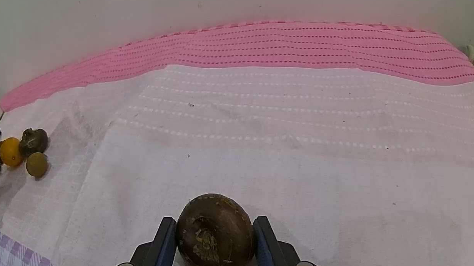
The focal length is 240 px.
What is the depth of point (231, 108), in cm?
19.5
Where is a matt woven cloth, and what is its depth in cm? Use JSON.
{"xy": [293, 141], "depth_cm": 15.9}
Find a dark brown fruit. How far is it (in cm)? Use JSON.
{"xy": [214, 237], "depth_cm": 10.1}
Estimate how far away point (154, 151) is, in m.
0.174
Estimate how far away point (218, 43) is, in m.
0.302
